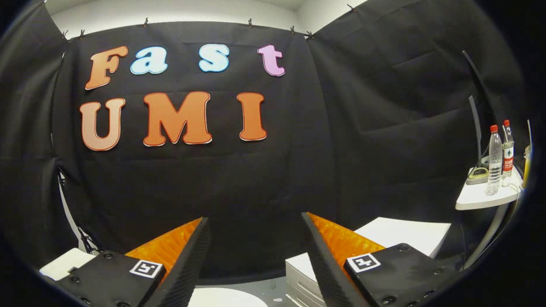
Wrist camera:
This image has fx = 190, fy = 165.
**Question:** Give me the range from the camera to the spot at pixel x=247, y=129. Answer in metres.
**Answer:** 1.166 m.

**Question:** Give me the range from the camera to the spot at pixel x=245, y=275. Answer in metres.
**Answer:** 1.164 m.

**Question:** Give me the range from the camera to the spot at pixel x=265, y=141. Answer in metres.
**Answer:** 1.216 m.

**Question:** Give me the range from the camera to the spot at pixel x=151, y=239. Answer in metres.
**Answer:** 0.934 m.

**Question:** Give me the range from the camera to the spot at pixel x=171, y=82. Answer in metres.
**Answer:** 0.996 m.

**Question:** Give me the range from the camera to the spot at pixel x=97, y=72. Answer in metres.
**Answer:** 0.766 m.

